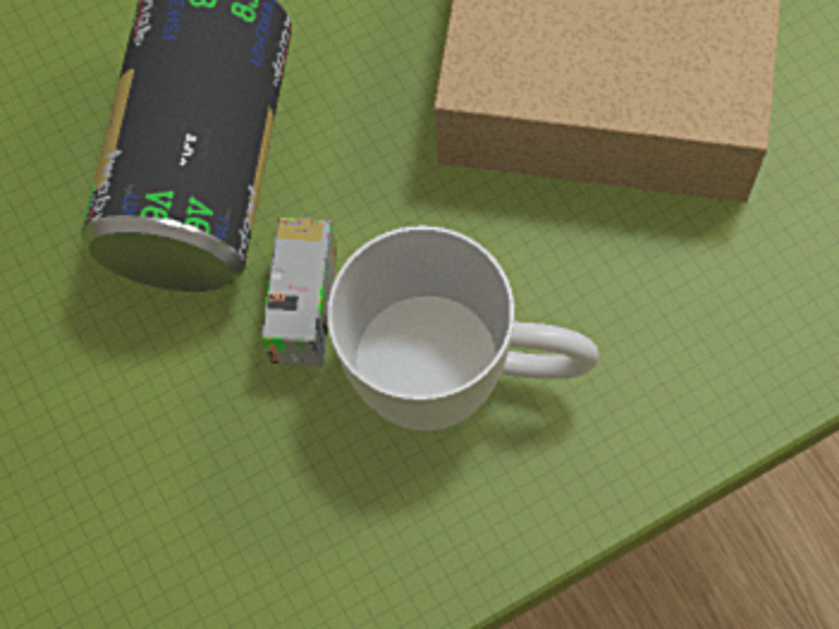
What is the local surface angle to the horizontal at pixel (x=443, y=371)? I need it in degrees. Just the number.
0
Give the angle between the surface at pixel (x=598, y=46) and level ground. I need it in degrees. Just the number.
0
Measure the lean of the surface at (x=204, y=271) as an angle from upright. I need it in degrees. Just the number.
0
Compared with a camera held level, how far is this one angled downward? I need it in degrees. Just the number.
68
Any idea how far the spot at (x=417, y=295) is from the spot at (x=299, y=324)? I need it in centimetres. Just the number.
6
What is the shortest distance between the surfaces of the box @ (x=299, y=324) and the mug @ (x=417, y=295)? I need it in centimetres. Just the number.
1
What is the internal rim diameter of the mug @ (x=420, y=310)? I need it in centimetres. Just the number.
7
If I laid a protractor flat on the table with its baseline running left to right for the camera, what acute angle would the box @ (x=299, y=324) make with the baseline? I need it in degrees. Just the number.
85
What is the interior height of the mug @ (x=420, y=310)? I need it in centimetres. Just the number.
6
